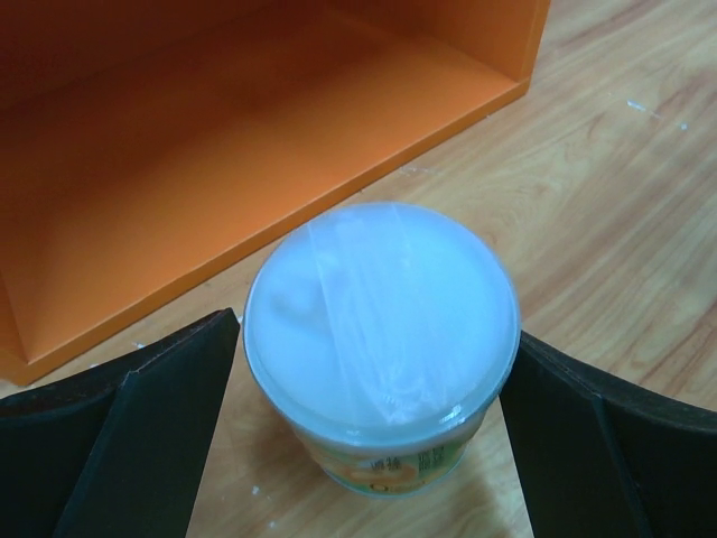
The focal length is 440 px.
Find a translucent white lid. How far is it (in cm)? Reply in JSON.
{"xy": [382, 316], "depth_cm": 11.5}
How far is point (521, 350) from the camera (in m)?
0.120
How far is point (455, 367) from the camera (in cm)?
10.7
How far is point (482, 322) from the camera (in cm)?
11.3
